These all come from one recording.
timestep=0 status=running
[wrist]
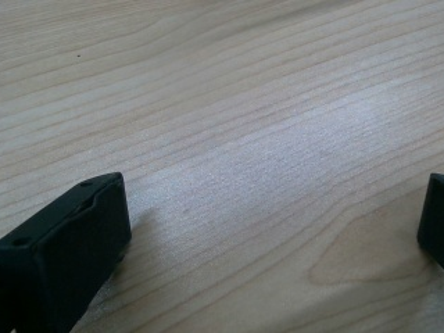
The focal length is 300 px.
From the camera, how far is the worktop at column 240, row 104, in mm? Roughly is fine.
121 mm
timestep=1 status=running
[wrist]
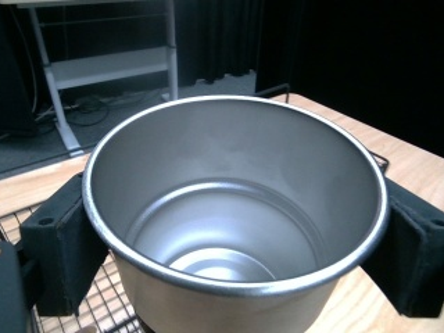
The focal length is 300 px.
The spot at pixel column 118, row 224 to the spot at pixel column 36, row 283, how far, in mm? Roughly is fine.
30 mm
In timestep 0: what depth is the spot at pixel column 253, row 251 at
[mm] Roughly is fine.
95 mm
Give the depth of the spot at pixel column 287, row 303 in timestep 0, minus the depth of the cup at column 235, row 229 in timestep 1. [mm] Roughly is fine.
-40 mm
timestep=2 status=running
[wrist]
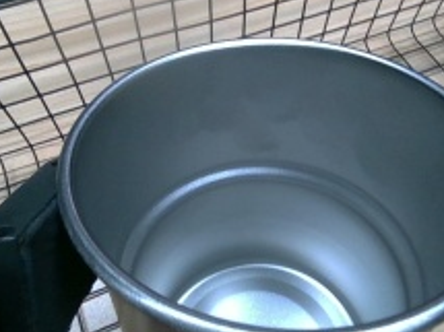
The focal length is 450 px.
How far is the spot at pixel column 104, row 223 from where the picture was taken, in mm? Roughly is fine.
87 mm
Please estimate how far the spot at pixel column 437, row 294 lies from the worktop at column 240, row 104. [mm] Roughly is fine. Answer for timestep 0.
93 mm
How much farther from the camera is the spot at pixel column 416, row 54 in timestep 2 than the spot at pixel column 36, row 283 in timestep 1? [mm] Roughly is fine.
149 mm
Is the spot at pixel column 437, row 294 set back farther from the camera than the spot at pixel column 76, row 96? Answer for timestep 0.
No
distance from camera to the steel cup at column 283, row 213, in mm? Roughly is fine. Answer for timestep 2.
124 mm
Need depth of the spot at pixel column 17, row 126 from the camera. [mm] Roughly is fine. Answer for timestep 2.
165 mm
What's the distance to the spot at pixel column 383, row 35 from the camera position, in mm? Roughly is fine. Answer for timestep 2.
217 mm
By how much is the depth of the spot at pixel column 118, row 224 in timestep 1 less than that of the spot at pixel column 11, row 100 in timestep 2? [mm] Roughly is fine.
107 mm
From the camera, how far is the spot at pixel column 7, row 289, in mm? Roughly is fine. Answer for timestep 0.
58 mm
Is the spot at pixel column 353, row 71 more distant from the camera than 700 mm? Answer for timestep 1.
Yes
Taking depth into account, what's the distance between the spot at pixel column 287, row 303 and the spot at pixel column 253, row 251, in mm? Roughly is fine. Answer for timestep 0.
18 mm
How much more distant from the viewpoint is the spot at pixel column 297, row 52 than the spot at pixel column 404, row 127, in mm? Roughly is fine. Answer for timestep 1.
311 mm
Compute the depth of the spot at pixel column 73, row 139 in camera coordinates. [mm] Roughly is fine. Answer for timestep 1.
1560 mm
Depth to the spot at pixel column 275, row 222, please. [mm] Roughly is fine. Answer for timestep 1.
119 mm
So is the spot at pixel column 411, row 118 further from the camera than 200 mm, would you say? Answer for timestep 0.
No
